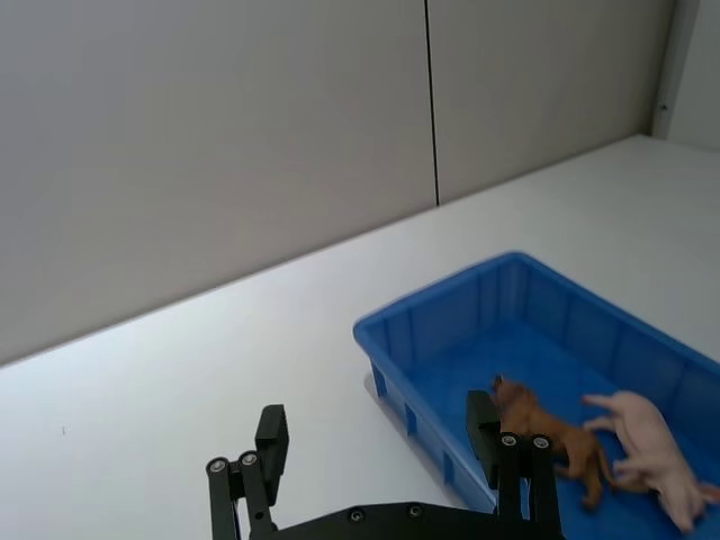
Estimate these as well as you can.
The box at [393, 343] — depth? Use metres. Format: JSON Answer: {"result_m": 0.377}
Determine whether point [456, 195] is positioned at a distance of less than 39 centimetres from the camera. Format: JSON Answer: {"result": false}
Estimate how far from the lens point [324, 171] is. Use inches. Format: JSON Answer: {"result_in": 22.4}
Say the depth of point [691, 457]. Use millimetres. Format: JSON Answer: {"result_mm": 297}
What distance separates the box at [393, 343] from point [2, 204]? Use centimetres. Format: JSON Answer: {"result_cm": 40.5}
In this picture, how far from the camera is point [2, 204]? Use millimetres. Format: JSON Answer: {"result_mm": 433}
